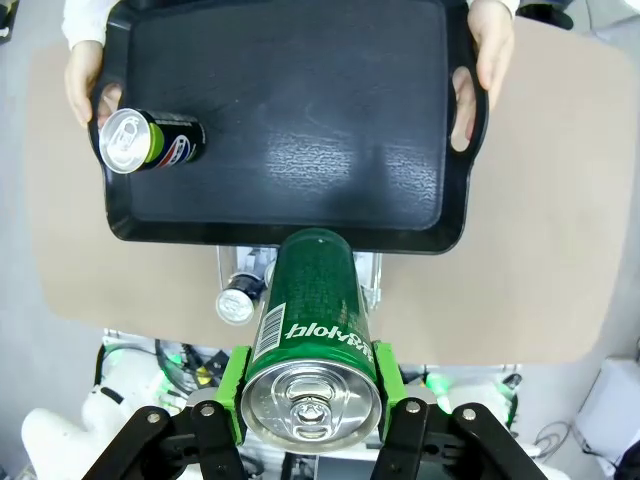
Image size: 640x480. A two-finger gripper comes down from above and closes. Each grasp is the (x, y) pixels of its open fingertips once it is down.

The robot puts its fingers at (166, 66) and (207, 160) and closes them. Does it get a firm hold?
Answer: No

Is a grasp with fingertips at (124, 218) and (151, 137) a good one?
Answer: No

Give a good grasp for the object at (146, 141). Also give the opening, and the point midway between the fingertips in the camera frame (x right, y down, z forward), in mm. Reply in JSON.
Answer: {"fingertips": [[141, 98], [142, 182]], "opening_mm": 71, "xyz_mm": [-149, -91, 266]}

